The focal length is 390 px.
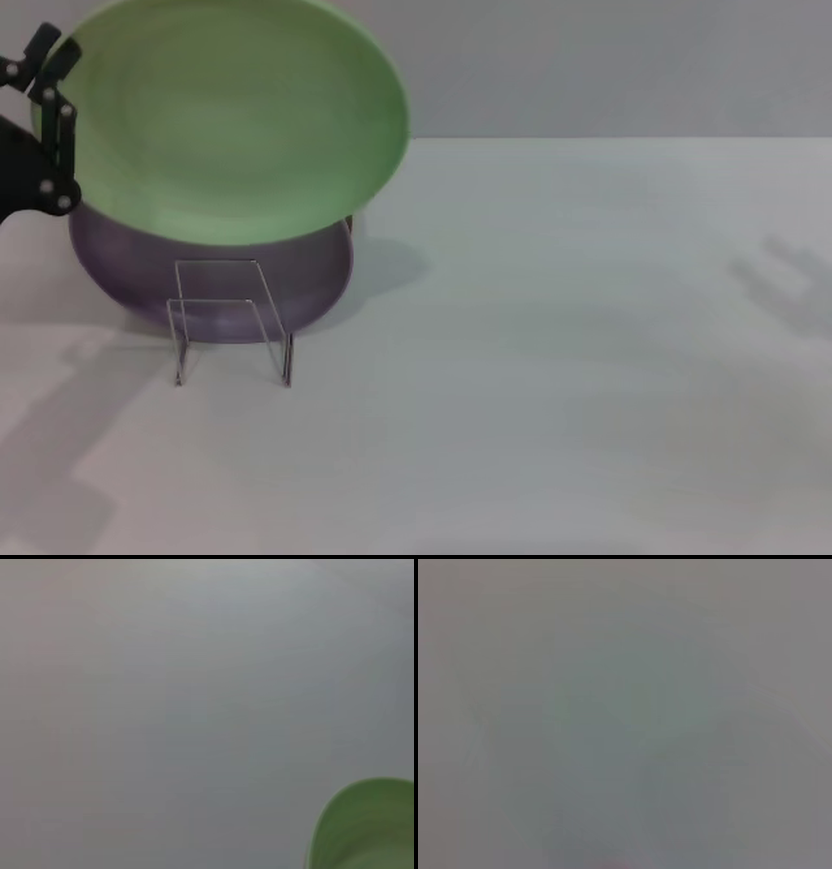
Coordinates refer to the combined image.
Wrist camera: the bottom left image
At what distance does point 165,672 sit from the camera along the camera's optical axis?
1.185 feet

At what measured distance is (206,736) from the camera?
33.2 centimetres

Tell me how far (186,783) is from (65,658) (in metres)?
0.168

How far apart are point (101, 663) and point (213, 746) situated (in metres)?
0.134

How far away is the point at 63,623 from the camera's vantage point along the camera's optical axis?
0.393 m

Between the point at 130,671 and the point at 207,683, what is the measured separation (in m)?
0.072

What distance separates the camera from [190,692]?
1.150 feet

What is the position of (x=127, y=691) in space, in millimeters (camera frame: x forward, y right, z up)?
(352, -67, 22)

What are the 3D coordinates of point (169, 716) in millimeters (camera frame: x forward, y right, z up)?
(339, -28, 0)

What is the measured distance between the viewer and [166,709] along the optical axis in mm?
342

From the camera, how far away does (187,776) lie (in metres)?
0.316

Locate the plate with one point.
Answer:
(366, 826)

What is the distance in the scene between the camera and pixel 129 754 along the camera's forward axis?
1.062ft

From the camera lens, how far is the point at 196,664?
1.201 feet

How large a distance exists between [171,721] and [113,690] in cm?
6.2
